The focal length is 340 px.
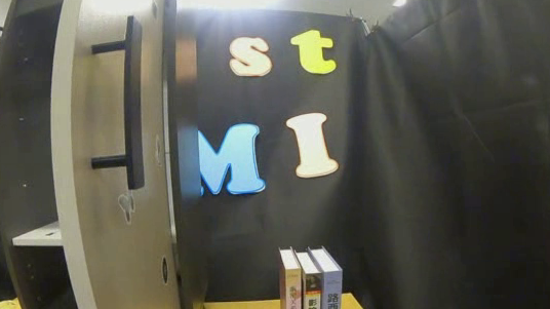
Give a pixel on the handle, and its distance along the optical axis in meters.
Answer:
[129,102], 0.209 meters

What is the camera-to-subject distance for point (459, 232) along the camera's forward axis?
77.6 cm

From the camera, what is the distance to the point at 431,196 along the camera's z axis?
907 millimetres

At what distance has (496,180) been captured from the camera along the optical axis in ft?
2.23

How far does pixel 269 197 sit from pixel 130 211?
2.808 ft

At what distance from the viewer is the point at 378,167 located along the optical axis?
1.14 meters

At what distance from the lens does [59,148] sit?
0.17m

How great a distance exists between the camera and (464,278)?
0.72 meters

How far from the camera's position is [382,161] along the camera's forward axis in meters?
1.12

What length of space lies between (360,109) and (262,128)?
1.352 ft

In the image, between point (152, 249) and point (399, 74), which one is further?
point (399, 74)

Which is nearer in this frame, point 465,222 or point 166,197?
point 166,197

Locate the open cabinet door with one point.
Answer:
(114, 174)

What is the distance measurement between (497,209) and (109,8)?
0.84 m

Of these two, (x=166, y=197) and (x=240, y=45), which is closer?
(x=166, y=197)

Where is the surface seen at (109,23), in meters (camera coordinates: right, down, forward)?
(-0.130, -0.130, 0.229)

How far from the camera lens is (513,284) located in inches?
22.20

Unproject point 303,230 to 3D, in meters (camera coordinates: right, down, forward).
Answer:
(0.101, 0.296, 1.119)

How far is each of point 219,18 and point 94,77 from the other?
1.30 metres
